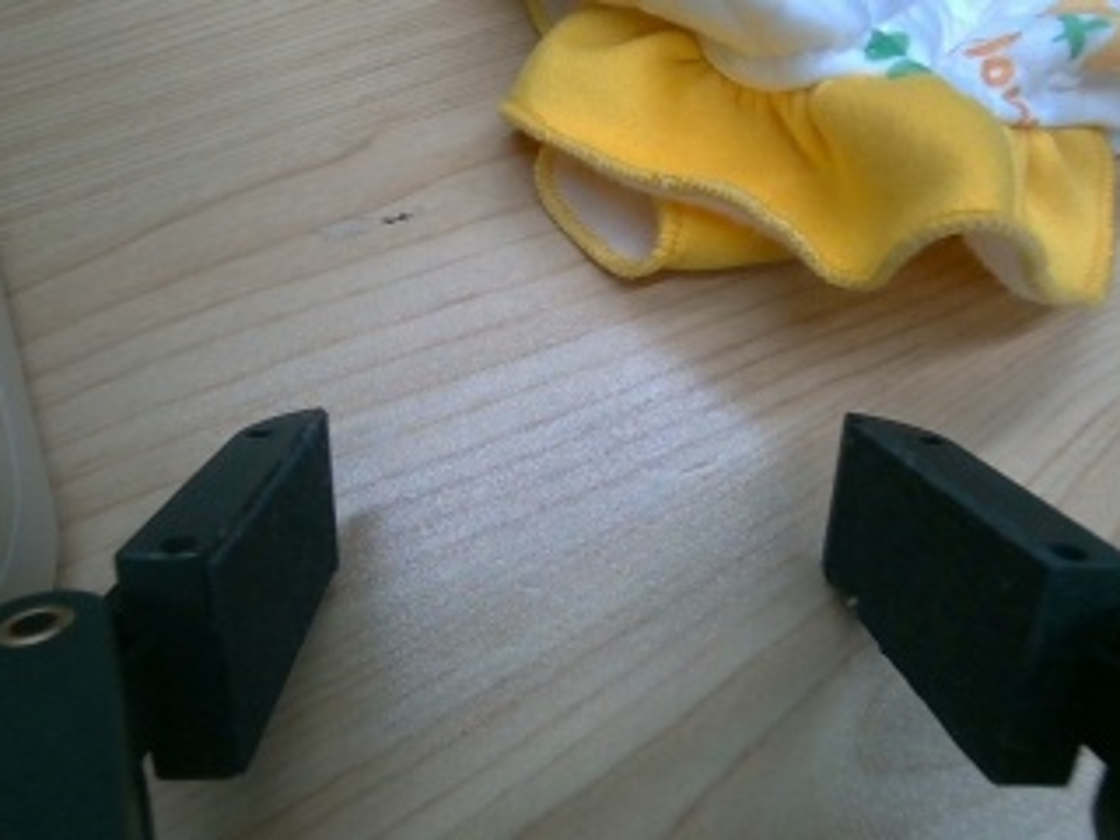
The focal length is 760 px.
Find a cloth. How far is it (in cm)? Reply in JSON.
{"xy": [705, 173], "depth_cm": 12.0}
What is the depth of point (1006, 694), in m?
0.065
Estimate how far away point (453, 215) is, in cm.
13.6
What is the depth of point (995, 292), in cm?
12.8
